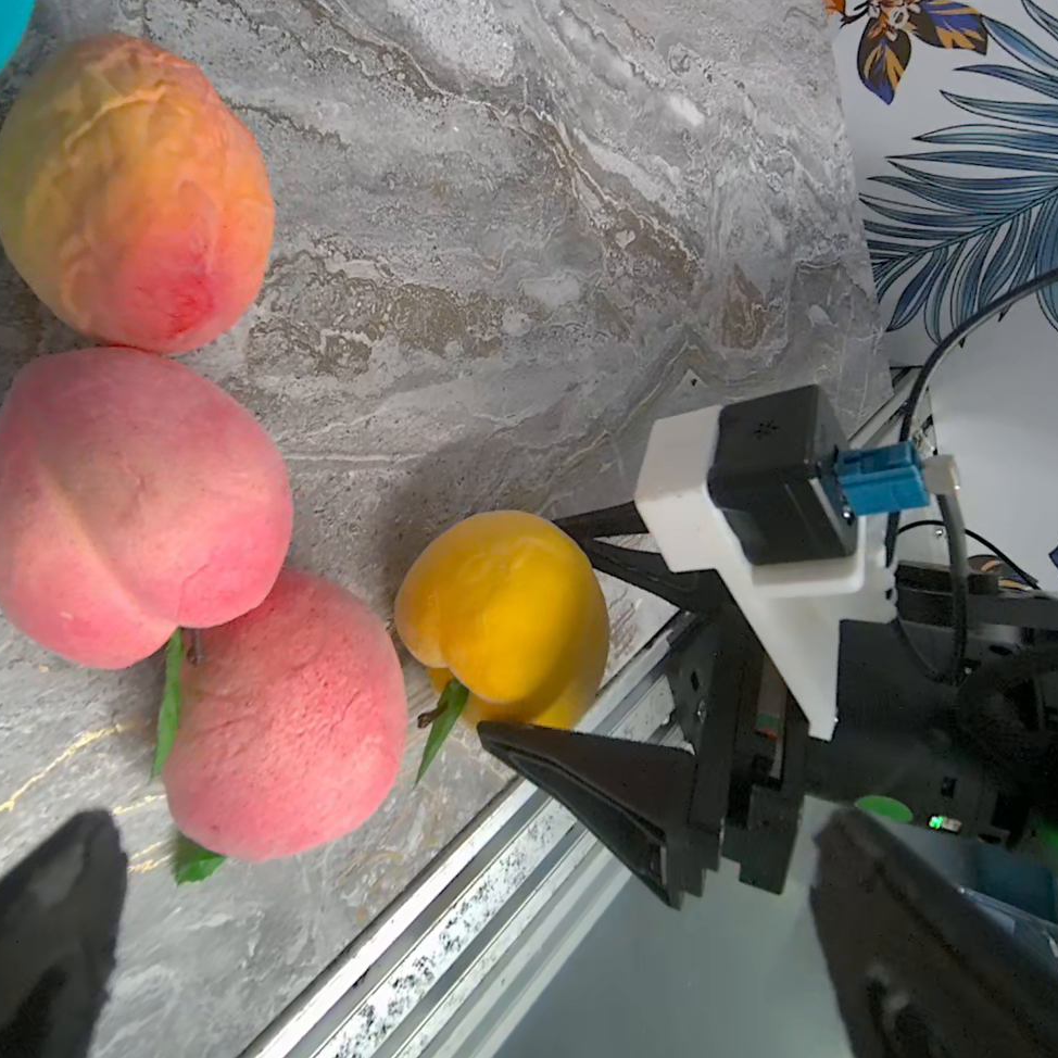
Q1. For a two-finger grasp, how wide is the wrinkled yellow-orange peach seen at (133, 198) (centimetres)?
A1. 6.4 cm

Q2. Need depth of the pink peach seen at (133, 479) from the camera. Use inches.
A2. 6.4 in

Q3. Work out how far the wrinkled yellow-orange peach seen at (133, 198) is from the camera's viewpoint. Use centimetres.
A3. 16.8 cm

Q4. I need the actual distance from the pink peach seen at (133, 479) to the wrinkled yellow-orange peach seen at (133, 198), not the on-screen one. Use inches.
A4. 2.4 in

